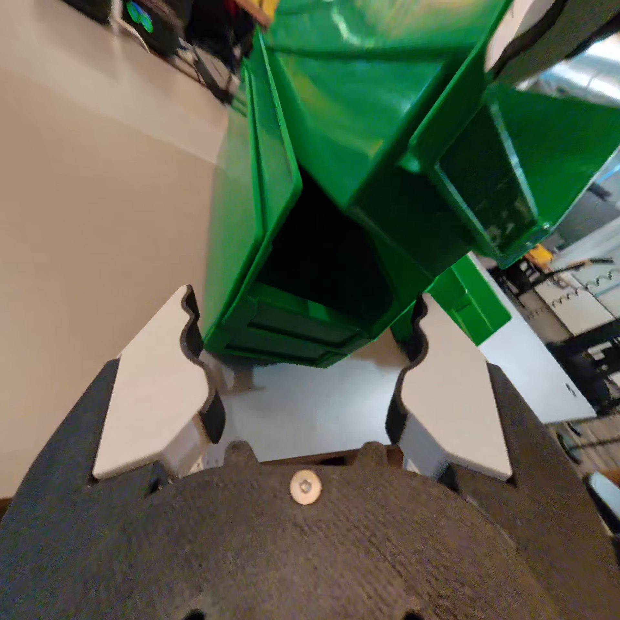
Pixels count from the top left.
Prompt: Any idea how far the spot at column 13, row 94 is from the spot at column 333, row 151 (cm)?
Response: 30.6 cm

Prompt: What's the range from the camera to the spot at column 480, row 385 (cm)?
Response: 7.6 cm

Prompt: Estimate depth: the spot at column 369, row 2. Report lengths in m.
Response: 0.107 m

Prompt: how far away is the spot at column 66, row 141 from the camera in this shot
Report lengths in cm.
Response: 21.8 cm

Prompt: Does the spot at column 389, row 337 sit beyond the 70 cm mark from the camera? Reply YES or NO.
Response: NO

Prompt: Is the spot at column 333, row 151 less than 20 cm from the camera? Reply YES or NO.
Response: YES

